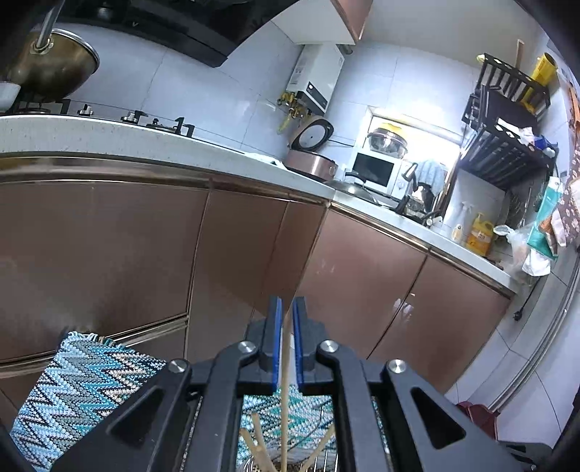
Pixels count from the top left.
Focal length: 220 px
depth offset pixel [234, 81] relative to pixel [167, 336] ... 16 inches
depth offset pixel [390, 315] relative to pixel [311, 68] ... -8 inches
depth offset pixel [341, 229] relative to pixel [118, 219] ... 25 inches
